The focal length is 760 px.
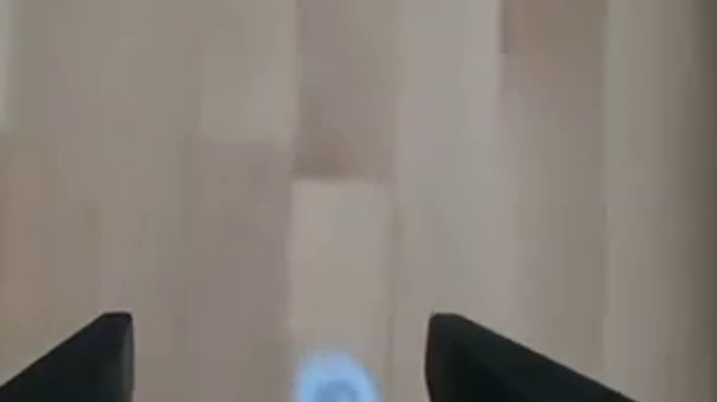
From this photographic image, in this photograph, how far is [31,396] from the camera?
7.1 cm

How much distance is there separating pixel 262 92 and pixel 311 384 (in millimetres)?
139

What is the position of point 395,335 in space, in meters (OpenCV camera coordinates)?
(0.016, 0.062, 0.361)

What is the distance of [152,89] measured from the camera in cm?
35.7

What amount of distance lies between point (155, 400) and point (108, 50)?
170mm

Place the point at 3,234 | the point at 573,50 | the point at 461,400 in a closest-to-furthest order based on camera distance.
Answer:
1. the point at 461,400
2. the point at 3,234
3. the point at 573,50

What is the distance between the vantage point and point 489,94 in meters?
0.372

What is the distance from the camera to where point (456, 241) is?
367 mm

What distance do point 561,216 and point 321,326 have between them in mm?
120

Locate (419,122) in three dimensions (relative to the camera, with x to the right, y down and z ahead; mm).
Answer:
(26, -36, 369)

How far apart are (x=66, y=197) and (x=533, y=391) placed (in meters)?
0.310

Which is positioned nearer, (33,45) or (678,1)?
(33,45)

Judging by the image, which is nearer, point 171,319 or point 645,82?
point 171,319

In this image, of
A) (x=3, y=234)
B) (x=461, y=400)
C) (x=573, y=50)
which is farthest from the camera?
(x=573, y=50)

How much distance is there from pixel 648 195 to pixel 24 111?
294 millimetres

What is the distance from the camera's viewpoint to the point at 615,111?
0.377 metres

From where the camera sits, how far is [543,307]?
1.208 ft

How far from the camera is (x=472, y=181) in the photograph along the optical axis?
369 mm

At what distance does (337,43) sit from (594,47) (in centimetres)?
11.7

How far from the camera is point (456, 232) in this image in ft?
1.203

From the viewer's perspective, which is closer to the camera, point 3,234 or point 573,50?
point 3,234

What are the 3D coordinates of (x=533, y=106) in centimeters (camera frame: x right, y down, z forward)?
(7.8, -4.3, 37.4)

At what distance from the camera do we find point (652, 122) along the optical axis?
37.8cm
